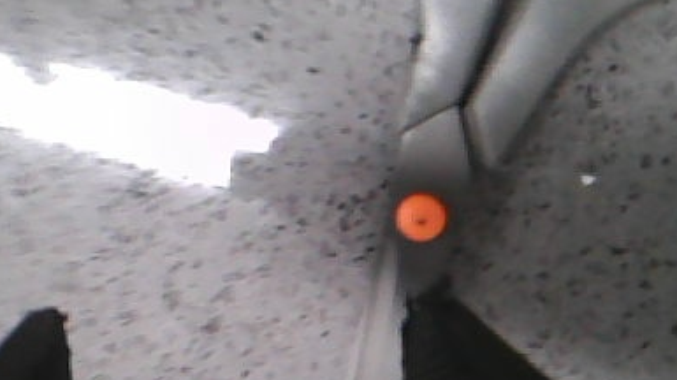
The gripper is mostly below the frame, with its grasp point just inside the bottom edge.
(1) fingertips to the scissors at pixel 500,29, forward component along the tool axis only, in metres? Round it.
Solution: Roughly 0.07m ahead of the tips.
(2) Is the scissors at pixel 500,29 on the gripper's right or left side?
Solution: Looks like right.
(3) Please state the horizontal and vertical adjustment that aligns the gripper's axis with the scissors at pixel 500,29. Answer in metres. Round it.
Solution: Go 0.05m right and 0.03m up.
